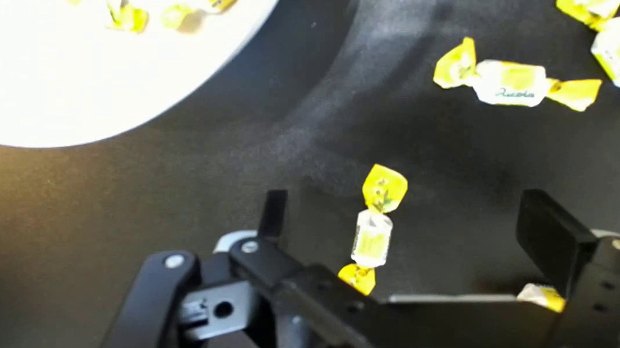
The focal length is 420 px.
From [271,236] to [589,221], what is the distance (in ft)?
0.434

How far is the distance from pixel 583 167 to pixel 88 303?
0.800 feet

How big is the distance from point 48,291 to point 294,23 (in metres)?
0.190

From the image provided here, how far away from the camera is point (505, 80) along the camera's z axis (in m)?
0.150

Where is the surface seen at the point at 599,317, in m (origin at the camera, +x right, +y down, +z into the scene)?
(0.056, 0.028, 0.080)

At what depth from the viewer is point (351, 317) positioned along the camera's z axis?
3.26 inches

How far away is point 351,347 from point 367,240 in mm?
100

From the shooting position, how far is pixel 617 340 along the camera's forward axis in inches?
2.84

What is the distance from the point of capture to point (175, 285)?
3.94 inches

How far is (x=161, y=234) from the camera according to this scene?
0.210m

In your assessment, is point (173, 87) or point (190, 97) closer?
point (173, 87)

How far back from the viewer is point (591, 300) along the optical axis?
3.35 inches

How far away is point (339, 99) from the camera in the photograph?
0.178m

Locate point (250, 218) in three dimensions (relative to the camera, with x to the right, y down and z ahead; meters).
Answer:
(-0.027, 0.021, 0.199)

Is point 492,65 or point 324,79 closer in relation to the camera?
point 492,65

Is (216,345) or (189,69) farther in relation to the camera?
(216,345)

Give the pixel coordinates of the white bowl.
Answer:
[128,88]

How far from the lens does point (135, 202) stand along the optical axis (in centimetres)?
20.9
